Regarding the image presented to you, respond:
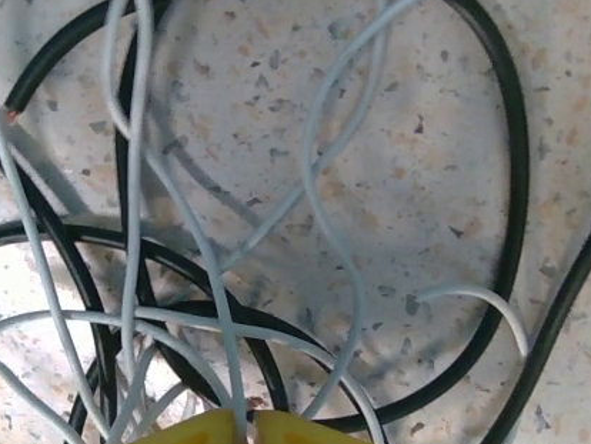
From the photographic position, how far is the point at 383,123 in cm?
10.0

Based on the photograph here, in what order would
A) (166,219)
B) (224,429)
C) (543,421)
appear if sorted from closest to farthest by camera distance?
(224,429), (166,219), (543,421)

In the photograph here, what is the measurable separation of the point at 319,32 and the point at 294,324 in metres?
0.054

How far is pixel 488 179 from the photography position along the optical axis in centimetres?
10.5

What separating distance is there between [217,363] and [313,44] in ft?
0.207

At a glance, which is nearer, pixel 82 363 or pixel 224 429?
pixel 224 429

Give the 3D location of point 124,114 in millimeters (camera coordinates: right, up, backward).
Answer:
(-30, 19, -95)

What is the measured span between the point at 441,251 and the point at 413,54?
37 millimetres

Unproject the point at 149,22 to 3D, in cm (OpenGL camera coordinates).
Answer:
(-2.3, 3.2, -8.8)

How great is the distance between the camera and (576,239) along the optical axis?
11.0 centimetres

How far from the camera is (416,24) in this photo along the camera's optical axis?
0.096 m

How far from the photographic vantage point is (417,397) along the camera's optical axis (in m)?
0.115

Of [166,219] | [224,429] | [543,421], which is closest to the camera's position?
[224,429]

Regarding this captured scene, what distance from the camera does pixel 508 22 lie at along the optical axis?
0.097 metres

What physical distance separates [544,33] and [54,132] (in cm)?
8.5

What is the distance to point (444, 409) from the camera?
0.392 feet

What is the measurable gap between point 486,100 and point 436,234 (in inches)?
1.00

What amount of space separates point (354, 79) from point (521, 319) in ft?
0.191

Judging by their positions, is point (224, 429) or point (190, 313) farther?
point (190, 313)

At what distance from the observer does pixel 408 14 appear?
0.095 meters

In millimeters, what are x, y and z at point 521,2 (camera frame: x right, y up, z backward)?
(37, 36, -96)

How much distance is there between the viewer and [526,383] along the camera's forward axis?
0.379ft

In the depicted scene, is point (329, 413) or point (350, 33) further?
point (329, 413)
